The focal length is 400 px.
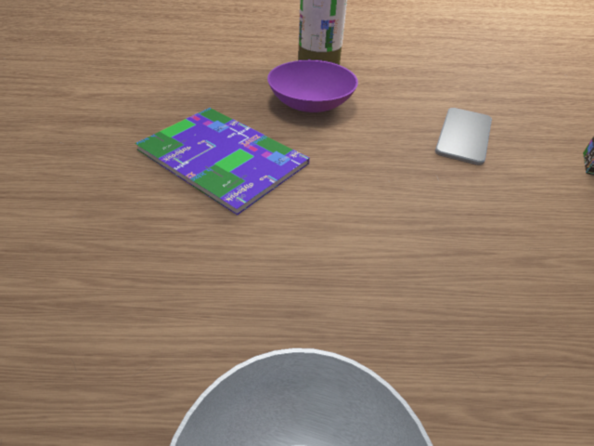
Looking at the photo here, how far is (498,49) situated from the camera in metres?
0.908

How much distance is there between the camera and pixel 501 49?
0.909 m

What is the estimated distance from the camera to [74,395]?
0.331 metres

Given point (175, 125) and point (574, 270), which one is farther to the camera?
point (175, 125)

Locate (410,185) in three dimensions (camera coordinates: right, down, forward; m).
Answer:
(0.157, -0.052, 0.545)

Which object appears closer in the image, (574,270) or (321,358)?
(321,358)

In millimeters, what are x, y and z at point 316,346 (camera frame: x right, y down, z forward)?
(19, 115, 370)

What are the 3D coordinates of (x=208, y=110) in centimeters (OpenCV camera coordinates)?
(-14.5, -18.5, 64.9)

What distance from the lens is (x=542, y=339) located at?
38.3 cm

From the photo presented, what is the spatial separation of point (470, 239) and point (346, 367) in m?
0.259

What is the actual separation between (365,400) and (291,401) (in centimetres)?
5.8

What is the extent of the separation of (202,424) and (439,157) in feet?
1.593

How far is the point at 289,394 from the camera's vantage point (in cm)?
31.6

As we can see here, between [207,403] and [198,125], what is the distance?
1.453 ft

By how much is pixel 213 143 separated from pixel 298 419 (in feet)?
1.315

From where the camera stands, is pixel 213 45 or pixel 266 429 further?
pixel 213 45

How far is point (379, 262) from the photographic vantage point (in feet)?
1.460

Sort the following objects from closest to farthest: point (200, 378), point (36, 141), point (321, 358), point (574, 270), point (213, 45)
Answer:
point (321, 358), point (200, 378), point (574, 270), point (36, 141), point (213, 45)

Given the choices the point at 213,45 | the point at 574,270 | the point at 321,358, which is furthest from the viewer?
the point at 213,45

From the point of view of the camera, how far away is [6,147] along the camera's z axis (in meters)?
0.577

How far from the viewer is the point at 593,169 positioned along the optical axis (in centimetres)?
56.9

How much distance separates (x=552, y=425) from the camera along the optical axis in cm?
32.7

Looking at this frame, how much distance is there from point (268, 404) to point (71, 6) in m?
1.141
